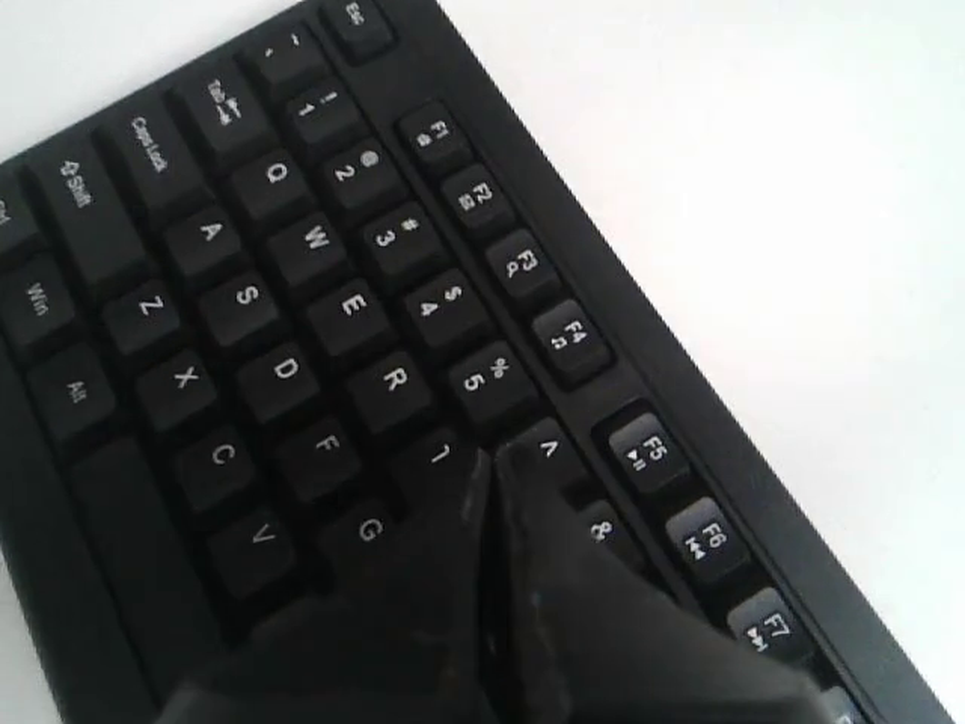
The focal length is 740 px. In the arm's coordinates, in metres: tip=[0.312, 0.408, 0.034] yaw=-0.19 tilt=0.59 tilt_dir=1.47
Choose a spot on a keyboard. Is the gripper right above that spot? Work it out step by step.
Keyboard: at (303, 278)
Going straight down, the gripper lands at: (493, 536)
Offset right in the picture ≈ -0.042 m
Offset up in the picture ≈ 0.054 m
Picture right, in the arm's axes = (cos(yaw), sin(yaw)) = (cos(-0.19), sin(-0.19)) = (0.982, -0.189)
Picture up, in the arm's axes = (-sin(yaw), cos(yaw)) = (0.189, 0.982)
Move = offset right × picture right + offset up × picture up = -0.042 × (0.982, -0.189) + 0.054 × (0.189, 0.982) = (-0.031, 0.061) m
New position = tip + move = (0.312, 0.408) + (-0.031, 0.061) = (0.281, 0.469) m
Distance to move = √((-0.031)² + 0.061²) = 0.068 m
Lined up (within 0.02 m)? 0.068 ≥ 0.02, so no
